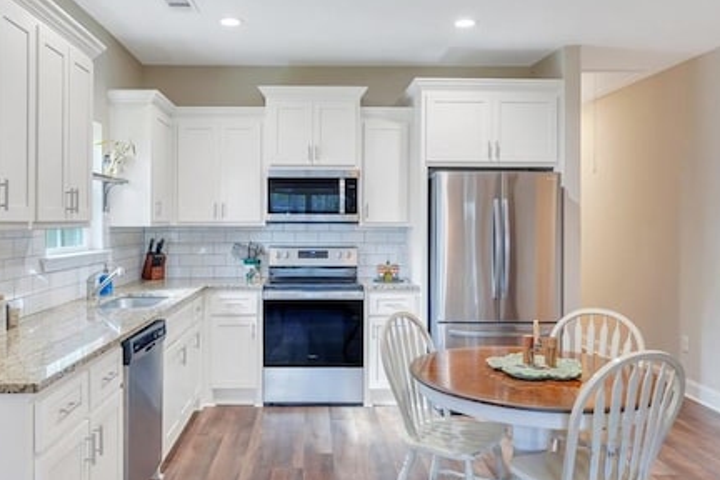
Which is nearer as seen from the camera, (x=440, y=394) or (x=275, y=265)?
(x=440, y=394)

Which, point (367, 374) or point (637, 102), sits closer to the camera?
point (367, 374)

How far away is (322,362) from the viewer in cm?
427

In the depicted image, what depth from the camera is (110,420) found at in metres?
2.28

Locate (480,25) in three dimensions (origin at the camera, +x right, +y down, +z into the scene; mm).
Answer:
(829, -1491, 3878)

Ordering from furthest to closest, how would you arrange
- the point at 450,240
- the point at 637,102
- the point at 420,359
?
the point at 637,102
the point at 450,240
the point at 420,359

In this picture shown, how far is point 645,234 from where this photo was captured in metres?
5.41

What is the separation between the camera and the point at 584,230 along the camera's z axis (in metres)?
6.65

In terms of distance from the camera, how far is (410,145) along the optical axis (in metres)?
4.60

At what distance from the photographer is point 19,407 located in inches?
64.5

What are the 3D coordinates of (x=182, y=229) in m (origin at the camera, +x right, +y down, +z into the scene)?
(-1.57, -0.10, 4.72)

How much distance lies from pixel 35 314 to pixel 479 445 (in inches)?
92.9

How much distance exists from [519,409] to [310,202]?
8.77ft

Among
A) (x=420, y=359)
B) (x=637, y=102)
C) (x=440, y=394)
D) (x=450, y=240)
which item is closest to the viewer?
(x=440, y=394)

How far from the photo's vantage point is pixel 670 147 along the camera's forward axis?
5016mm

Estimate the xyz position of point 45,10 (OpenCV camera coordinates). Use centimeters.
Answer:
(-135, -98, 224)

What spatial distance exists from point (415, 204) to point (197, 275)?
1.99 m

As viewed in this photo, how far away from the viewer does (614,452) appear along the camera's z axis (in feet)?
6.89

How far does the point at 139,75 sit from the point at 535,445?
4094 mm

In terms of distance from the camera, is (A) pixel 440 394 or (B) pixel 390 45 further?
(B) pixel 390 45

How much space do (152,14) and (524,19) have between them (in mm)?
2476

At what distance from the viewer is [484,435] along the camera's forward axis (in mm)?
2676

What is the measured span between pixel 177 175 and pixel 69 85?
1.96m
